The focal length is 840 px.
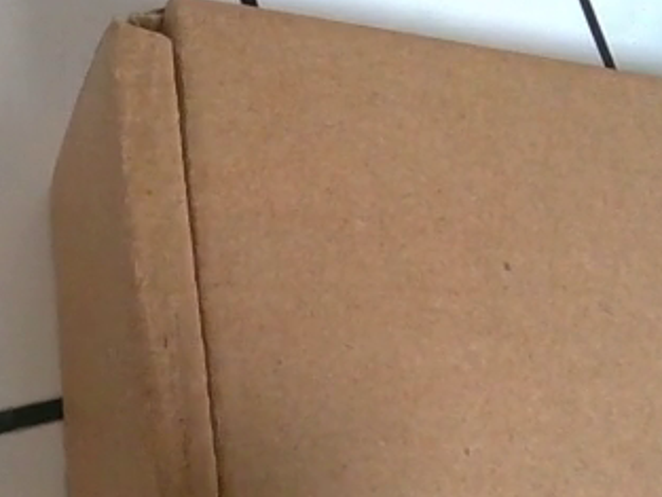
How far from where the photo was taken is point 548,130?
0.149m

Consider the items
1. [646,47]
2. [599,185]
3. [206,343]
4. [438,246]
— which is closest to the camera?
[206,343]

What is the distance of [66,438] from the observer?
0.129 metres

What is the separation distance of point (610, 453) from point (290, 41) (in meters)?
0.076

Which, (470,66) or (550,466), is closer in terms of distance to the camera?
(550,466)

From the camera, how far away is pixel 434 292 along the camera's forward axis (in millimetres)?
119

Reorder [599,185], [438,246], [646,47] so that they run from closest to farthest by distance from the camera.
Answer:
1. [438,246]
2. [599,185]
3. [646,47]

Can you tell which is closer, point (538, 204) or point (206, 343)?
point (206, 343)

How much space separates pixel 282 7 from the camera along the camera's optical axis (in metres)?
0.184

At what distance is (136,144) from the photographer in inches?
4.05

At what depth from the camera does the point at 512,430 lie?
11.6cm

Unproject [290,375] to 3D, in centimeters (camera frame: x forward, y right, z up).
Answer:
(10.2, -0.5, -1.6)

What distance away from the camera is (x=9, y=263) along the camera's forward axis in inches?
5.40

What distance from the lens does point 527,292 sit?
0.128 meters

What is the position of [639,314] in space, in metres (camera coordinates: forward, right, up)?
(0.139, 0.049, -0.011)

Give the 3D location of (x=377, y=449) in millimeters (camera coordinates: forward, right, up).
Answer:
(104, 6, -25)

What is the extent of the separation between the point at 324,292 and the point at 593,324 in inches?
1.87

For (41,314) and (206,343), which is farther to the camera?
(41,314)

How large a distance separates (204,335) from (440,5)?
134mm

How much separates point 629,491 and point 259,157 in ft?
0.234

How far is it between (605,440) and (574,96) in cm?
6.5

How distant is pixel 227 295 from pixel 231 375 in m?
0.010

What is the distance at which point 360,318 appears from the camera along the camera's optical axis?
11.1cm
